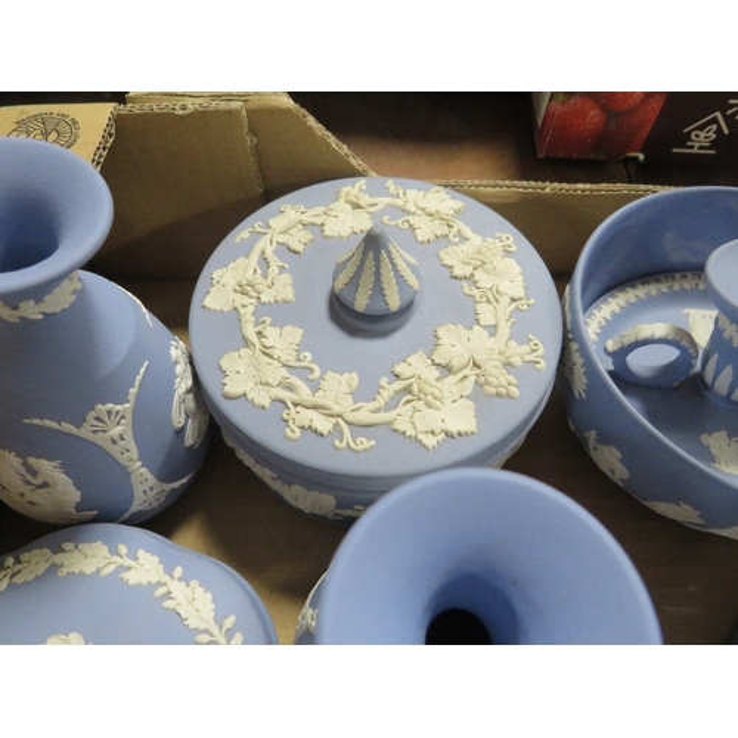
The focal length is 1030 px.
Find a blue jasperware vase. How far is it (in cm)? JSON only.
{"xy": [478, 571], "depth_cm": 29.2}
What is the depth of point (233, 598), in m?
0.336
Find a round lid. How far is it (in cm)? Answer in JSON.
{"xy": [377, 331], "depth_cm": 34.6}
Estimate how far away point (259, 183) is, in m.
0.414
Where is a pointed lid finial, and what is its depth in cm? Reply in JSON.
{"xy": [375, 281], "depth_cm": 33.6}
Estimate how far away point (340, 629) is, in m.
0.266
